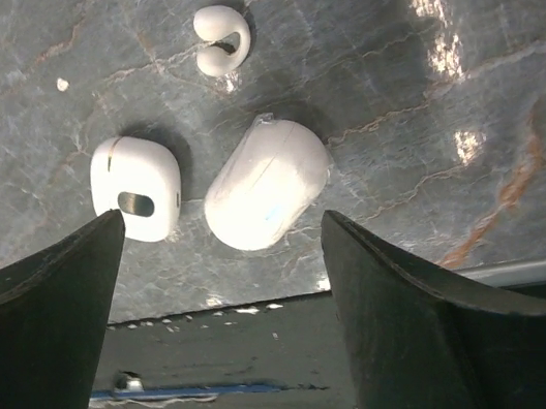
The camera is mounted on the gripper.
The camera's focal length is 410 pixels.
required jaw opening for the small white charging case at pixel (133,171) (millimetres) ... 44
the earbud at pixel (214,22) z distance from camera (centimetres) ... 15.7
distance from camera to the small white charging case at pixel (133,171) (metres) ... 0.186
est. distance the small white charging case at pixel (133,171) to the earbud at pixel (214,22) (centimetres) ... 7.6
